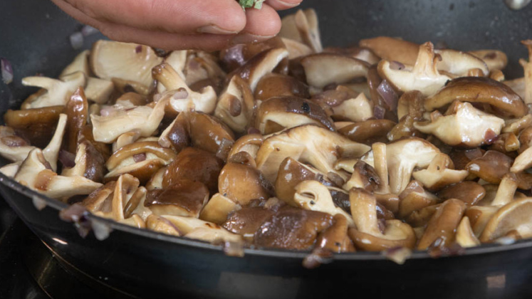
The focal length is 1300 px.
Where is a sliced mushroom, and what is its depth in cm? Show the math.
Location: (305, 148)
Edge pixels: (258, 154), (367, 145)
Span in pixels = √((367 − 258)² + (154 − 145)²) = 109 px
Physical span ≈ 3.8 cm
Depth = focal length × physical span / span in pixels = 1300 × 3.8 / 109 = 45.3 cm
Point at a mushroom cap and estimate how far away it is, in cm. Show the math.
Location: (478, 96)
Edge pixels: (426, 99), (523, 100)
Span in pixels = √((523 − 426)² + (100 − 99)²) = 97 px
Physical span ≈ 3.6 cm
Depth = focal length × physical span / span in pixels = 1300 × 3.6 / 97 = 48.2 cm
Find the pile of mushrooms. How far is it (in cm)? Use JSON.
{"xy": [332, 142], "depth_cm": 45.9}
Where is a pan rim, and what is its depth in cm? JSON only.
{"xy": [419, 255], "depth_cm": 35.5}
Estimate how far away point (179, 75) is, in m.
0.505
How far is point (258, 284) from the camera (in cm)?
37.6
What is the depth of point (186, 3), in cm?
42.5
